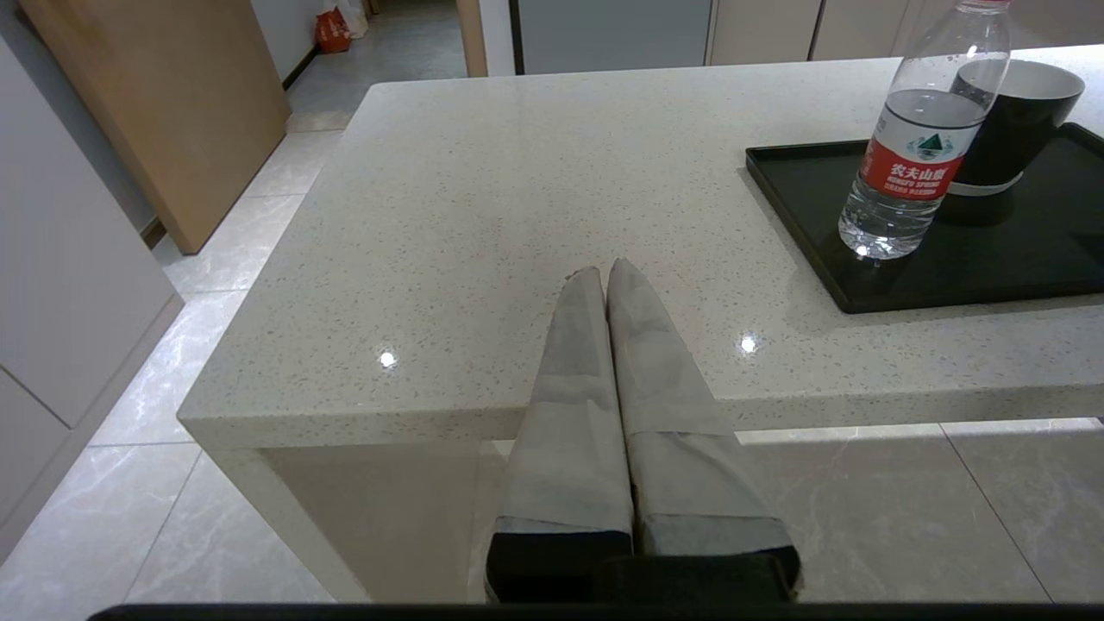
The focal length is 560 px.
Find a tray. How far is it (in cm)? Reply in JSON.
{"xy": [1013, 242], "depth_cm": 46.9}
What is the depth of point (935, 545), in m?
0.983
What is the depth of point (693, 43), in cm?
174.9
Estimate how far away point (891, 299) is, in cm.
41.8
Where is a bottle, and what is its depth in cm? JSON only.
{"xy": [949, 78], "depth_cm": 36.5}
